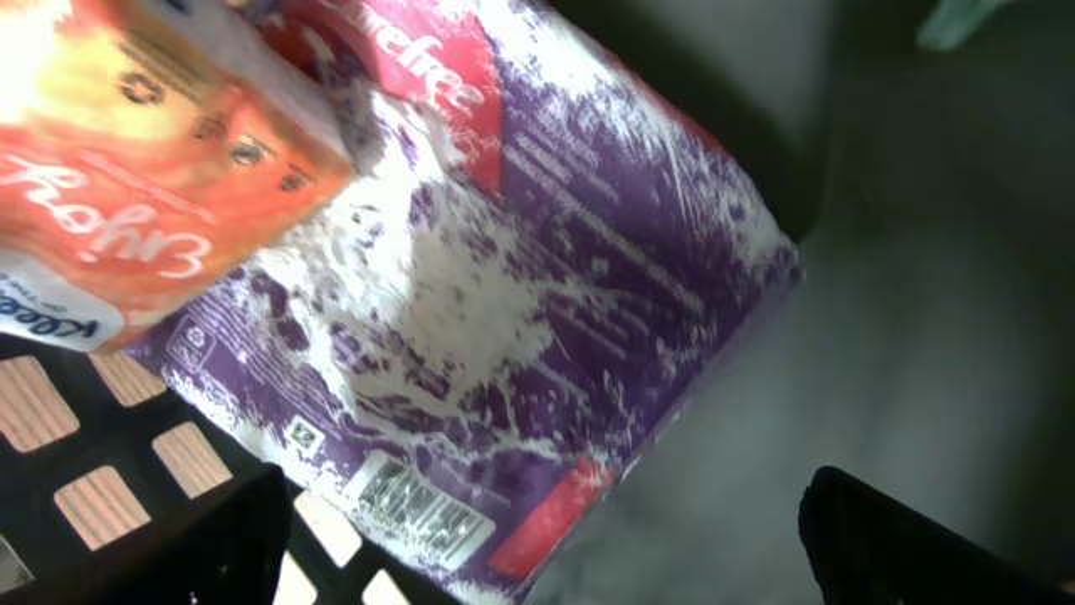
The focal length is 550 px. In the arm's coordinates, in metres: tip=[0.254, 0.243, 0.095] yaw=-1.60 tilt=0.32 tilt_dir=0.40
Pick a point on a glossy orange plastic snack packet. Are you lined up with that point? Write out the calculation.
Glossy orange plastic snack packet: pixel (173, 157)
Going straight down, the gripper lands at: (550, 450)
Offset right in the image ≈ -0.057 m
Offset up in the image ≈ 0.057 m
Image right, in the arm's axes = (cos(yaw), sin(yaw)) = (cos(-1.60), sin(-1.60)) = (-0.029, -1.000)
Image up, in the arm's axes = (-sin(yaw), cos(yaw)) = (1.000, -0.029)
Move = offset right × image right + offset up × image up = -0.057 × (-0.029, -1.000) + 0.057 × (1.000, -0.029) = (0.059, 0.055) m
Goal = tip + move = (0.254, 0.243) + (0.059, 0.055) = (0.313, 0.298) m
Length of the move = √(0.059² + 0.055²) = 0.081 m
Lined up (within 0.02 m)? 0.081 ≥ 0.02, so no
